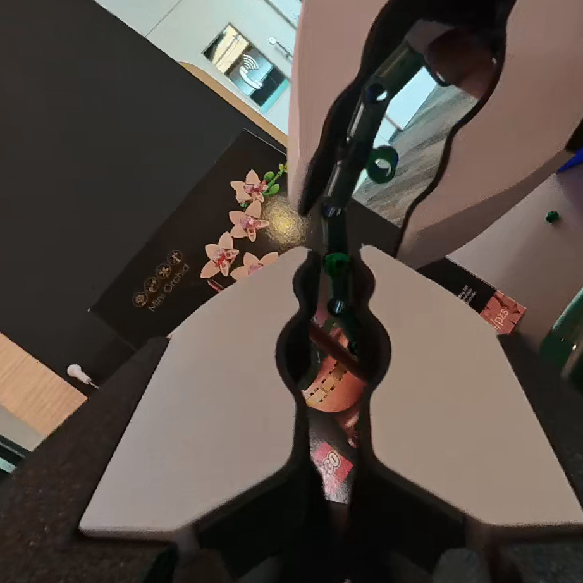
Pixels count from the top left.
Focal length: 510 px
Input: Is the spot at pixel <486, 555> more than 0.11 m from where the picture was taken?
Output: no
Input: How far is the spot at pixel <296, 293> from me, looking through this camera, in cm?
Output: 10.8 cm
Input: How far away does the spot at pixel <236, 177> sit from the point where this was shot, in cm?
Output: 40.5 cm
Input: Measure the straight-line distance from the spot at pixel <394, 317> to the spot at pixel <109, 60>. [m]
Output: 0.487 m
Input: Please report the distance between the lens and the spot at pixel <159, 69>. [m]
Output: 0.489 m
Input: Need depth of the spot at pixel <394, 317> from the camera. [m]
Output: 0.098 m
